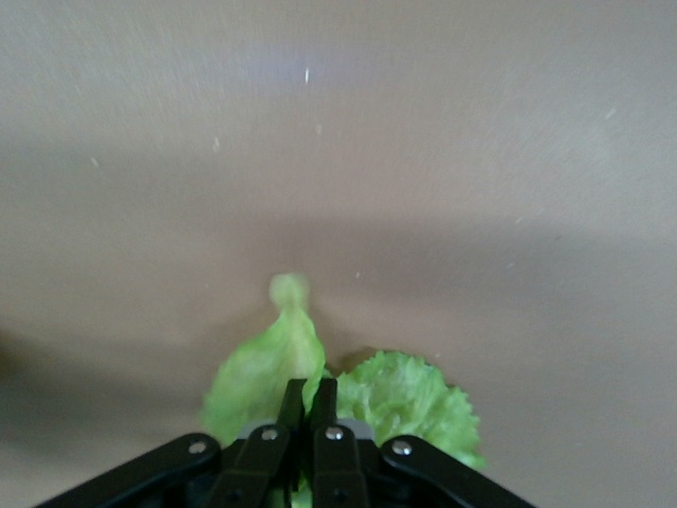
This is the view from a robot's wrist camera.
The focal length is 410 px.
For the log: distance between the point at (516, 120) and the point at (183, 296) (mm)? Around 143 mm.
Compare the depth of the point at (573, 409) and the point at (333, 239); which is closer to the camera? Going with the point at (333, 239).
How far away from the viewer does the point at (325, 28) sit (mm)? The point at (325, 28) sits about 140 mm away.
What is the depth value of the point at (183, 296) (mm)? The camera is 160 mm from the point at (183, 296).
Please estimate how far the point at (333, 239) lies from the point at (368, 80). Answer in mm. My estimate is 59 mm.
What's the distance from my viewpoint to the point at (158, 288) (mm)? That's 158 mm.
How far from the camera would you say the point at (368, 80) is (mm)? 145 mm, roughly.
how about the point at (516, 120), is it farther than 86 mm from the camera
Answer yes or no. yes
